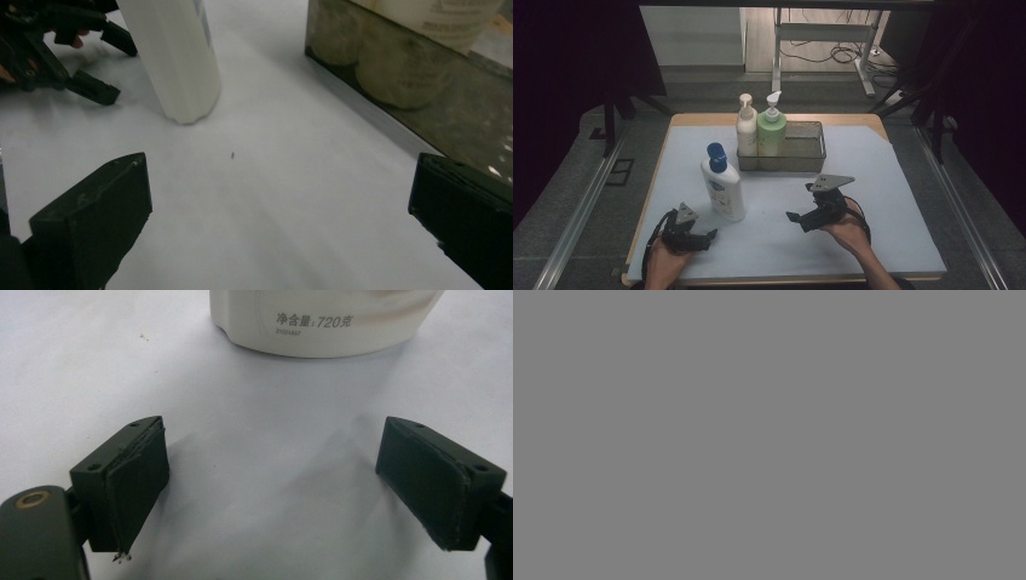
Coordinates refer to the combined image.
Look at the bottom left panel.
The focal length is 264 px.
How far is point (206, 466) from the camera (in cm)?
10.4
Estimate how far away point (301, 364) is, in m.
0.125
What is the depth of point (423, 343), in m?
0.132
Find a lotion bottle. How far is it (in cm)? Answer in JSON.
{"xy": [321, 320], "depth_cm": 10.2}
